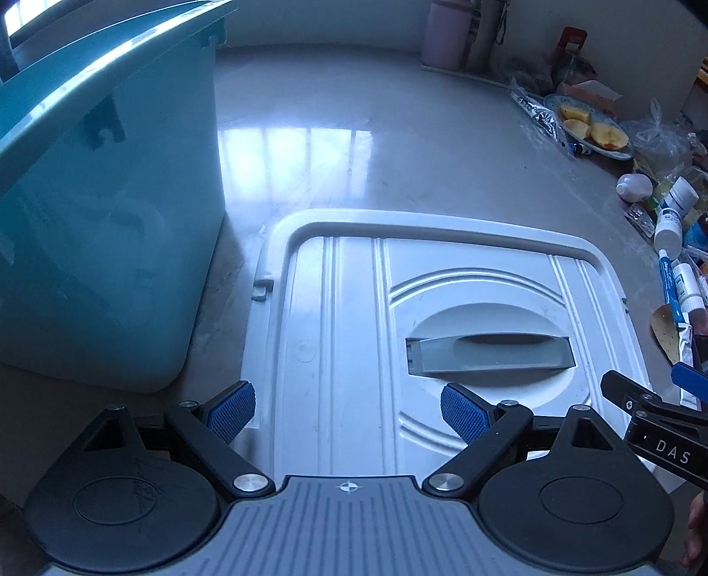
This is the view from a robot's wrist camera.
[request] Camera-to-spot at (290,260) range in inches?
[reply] About 8.9 in from the camera.
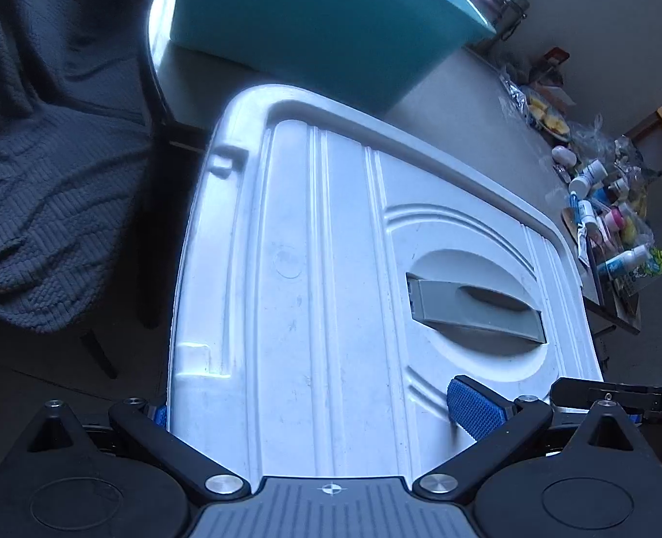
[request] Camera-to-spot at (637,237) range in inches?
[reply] About 29.0 in from the camera.
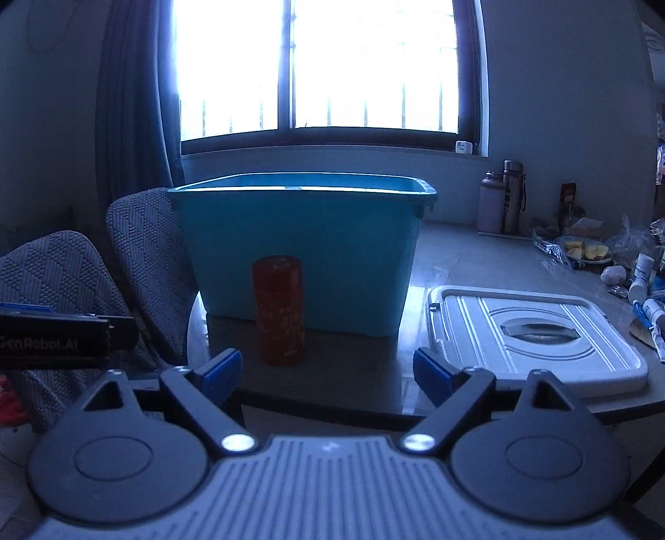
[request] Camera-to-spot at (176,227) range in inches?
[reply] About 37.9 in from the camera.
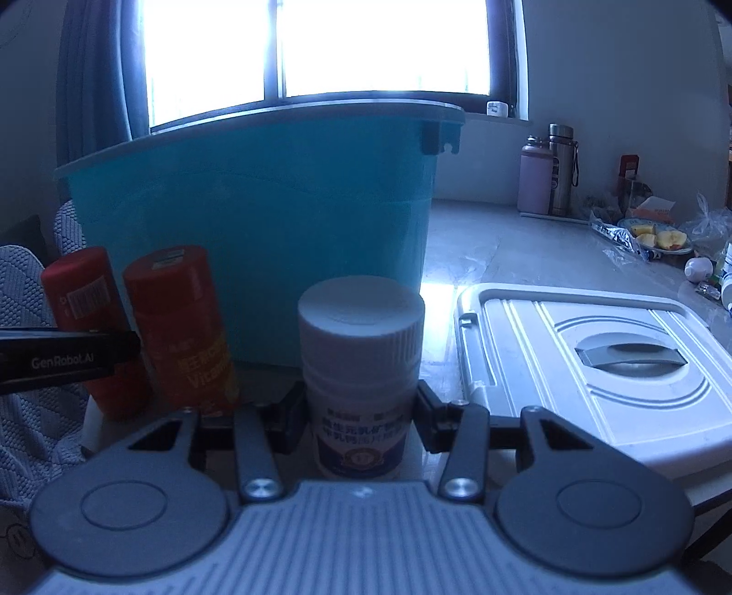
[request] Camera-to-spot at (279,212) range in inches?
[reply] About 7.5 in from the camera.
